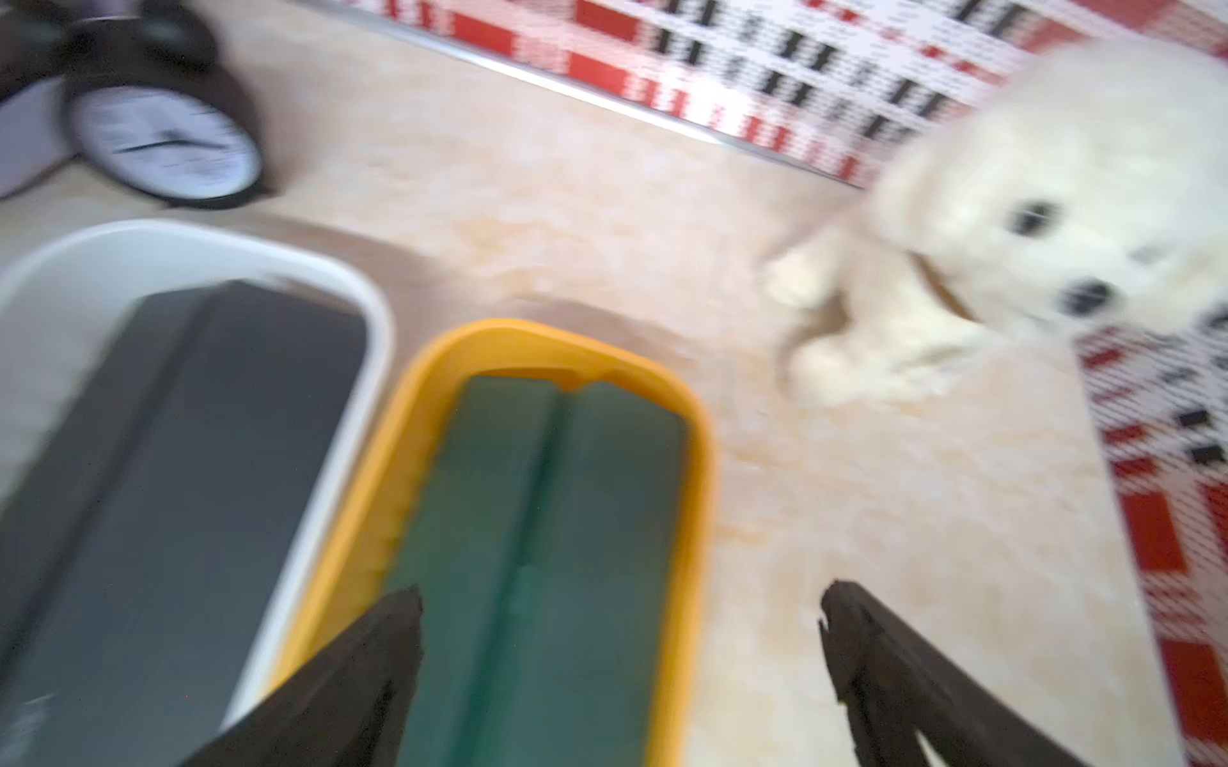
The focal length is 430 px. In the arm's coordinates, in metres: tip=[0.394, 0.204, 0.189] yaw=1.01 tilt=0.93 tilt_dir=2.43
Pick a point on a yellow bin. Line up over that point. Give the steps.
Yellow bin: at (496, 347)
Where the gripper would land: (575, 611)
Gap right in the image ≈ -0.049 m
Gap up in the image ≈ 0.121 m
Image right, in the arm's axes = (cos(yaw), sin(yaw)) = (cos(1.01), sin(1.01)) = (0.532, 0.847)
Image up, in the arm's axes = (-sin(yaw), cos(yaw)) = (-0.847, 0.532)
Move = gap right × image right + gap up × image up = -0.049 × (0.532, 0.847) + 0.121 × (-0.847, 0.532) = (-0.129, 0.023) m
New position = tip + move = (0.394, 0.204) + (-0.129, 0.023) = (0.265, 0.227) m
Distance to move = √((-0.129)² + 0.023²) = 0.131 m
Lined up already (within 0.02 m)? 0.131 ≥ 0.02, so no
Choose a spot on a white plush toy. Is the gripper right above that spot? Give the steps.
White plush toy: at (1046, 216)
Where the gripper would land: (575, 611)
Gap right in the image ≈ 0.183 m
Gap up in the image ≈ 0.141 m
Image right, in the arm's axes = (cos(yaw), sin(yaw)) = (cos(1.01), sin(1.01)) = (0.532, 0.847)
Image up, in the arm's axes = (-sin(yaw), cos(yaw)) = (-0.847, 0.532)
Move = gap right × image right + gap up × image up = 0.183 × (0.532, 0.847) + 0.141 × (-0.847, 0.532) = (-0.022, 0.230) m
New position = tip + move = (0.394, 0.204) + (-0.022, 0.230) = (0.372, 0.434) m
Distance to move = √((-0.022)² + 0.230²) = 0.231 m
Lined up (within 0.02 m)? 0.231 ≥ 0.02, so no
